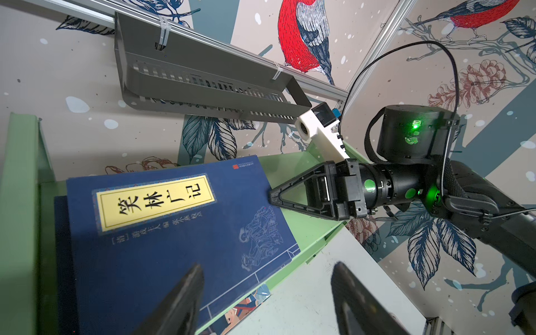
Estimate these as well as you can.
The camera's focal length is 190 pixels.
Would a small pan to the left move the navy book at pixel <157, 221> closer to the edge of the picture?
No.
If the camera rolled a full turn around its lens axis, which side of the image would the navy book at pixel <157, 221> be on, left or right?
Left.
